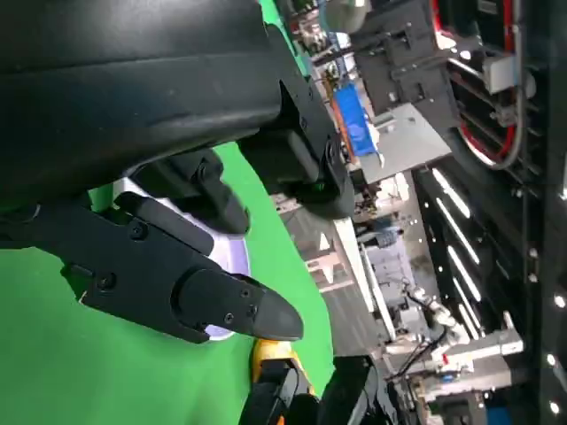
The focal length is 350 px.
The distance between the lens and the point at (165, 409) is 23 centimetres.
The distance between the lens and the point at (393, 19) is 232 centimetres.
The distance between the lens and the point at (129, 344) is 22 centimetres.
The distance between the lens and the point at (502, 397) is 524 centimetres.
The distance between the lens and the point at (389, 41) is 235 centimetres.
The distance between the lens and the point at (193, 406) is 26 centimetres.
